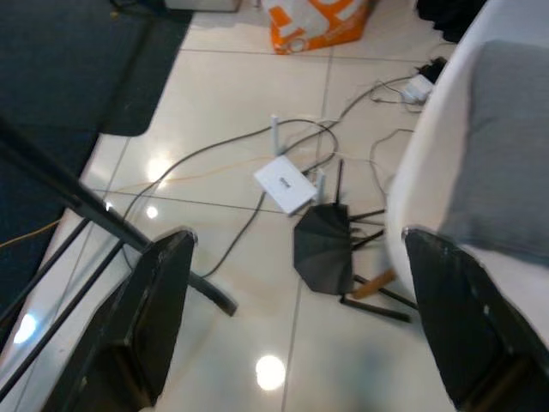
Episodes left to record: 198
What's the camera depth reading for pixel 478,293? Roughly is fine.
About 3in.
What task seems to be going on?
A gripper seems to be reaching down toward the networking devices and cables on a tiled floor.
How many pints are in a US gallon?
There are 8 pints in a US gallon.
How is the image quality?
Slightly blurry, with bright reflections on the floor.
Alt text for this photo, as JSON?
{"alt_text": "Gripper view of a white device and a black device with antennas on a shiny tiled floor, with cables around them and a white chair at the right"}
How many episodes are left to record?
There are 198 episodes left to record.
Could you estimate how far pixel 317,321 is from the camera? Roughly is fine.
About 32in.
